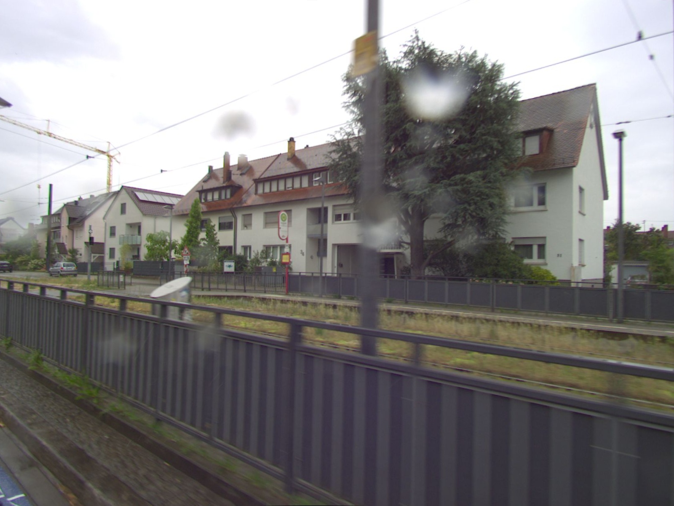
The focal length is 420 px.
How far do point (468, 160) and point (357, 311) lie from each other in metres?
13.5

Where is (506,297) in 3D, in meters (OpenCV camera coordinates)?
(4.84, 1.25, 12.30)

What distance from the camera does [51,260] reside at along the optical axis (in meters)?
57.0

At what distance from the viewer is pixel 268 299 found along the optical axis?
14.9 m

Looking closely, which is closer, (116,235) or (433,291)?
(433,291)

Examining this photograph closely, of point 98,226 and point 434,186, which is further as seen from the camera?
point 98,226

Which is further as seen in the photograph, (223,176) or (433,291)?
(223,176)

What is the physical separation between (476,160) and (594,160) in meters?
10.2

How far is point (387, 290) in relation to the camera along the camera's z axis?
14713 millimetres

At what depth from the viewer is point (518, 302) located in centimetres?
1205

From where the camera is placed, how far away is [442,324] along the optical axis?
10.6 m

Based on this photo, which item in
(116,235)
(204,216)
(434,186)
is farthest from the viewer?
(116,235)

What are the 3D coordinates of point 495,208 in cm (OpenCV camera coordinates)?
(723, -196, 1967)

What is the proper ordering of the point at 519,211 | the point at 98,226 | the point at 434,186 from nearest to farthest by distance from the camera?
the point at 434,186, the point at 519,211, the point at 98,226

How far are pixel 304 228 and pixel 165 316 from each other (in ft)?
70.1

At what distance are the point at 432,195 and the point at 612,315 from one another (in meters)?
9.59

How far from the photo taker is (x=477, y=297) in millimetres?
12819

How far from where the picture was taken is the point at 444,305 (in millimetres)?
13477

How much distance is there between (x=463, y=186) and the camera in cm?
1878

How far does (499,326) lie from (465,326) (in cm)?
82

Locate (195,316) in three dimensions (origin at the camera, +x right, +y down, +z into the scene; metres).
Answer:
(-3.98, 1.75, 11.59)

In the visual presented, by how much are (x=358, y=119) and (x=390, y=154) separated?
0.74ft

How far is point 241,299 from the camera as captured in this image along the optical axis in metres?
15.9
